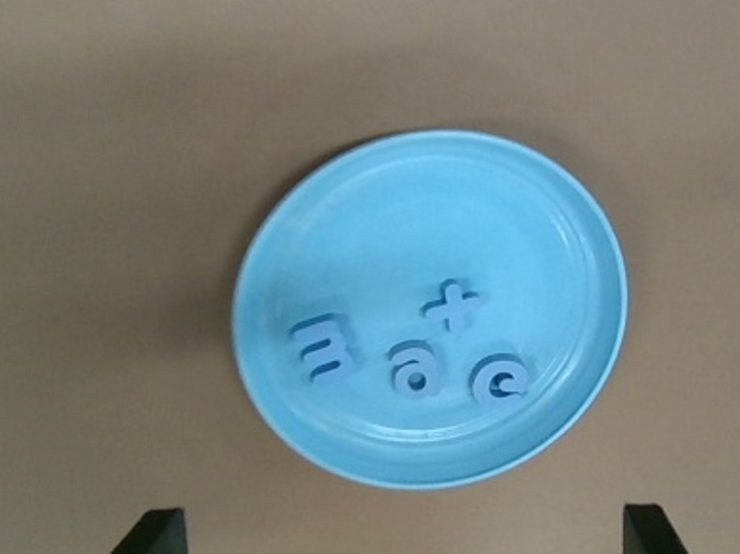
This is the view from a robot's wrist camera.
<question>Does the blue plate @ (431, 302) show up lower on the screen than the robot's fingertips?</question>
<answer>no</answer>
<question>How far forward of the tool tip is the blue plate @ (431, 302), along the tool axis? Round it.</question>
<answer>22 cm</answer>
